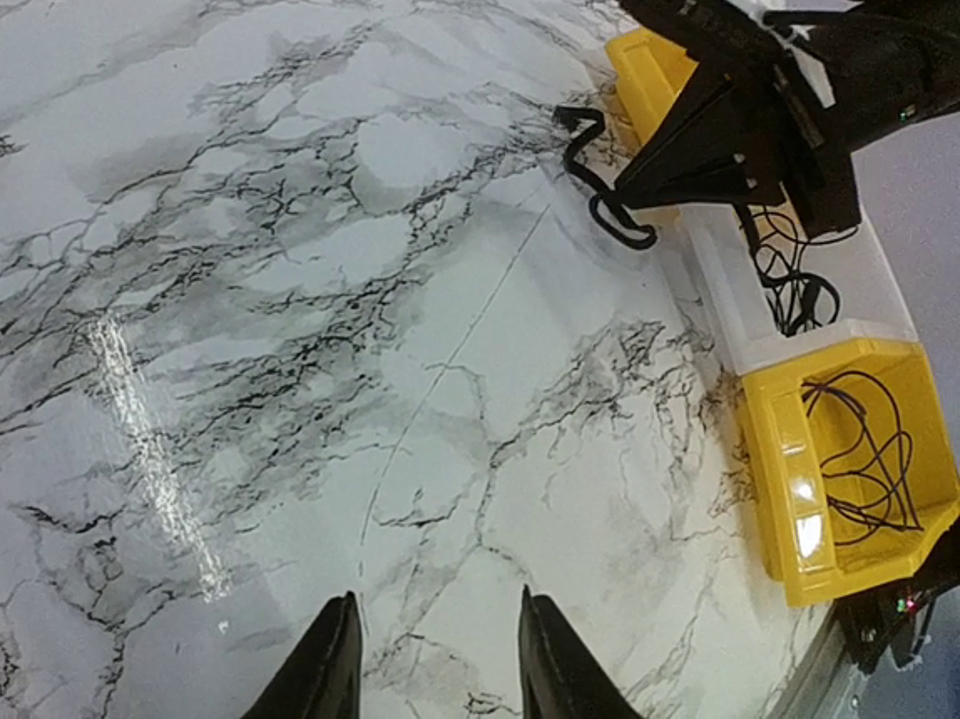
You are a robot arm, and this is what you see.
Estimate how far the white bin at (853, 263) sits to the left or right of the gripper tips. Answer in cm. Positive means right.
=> 30.1
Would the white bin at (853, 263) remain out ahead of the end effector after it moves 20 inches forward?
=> no
